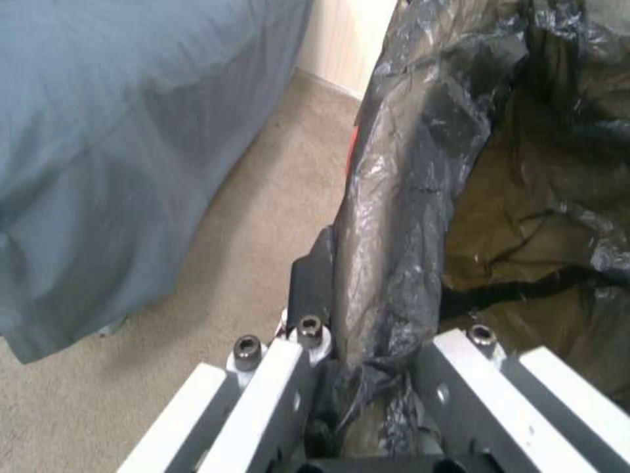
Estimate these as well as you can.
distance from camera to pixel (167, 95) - 289 mm.
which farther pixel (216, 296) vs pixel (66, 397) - Pixel (216, 296).
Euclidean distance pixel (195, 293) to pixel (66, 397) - 178 mm.
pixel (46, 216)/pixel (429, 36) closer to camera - Pixel (429, 36).
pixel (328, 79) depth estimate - 948 mm.
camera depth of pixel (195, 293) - 492 mm.
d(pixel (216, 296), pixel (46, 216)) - 302 mm.
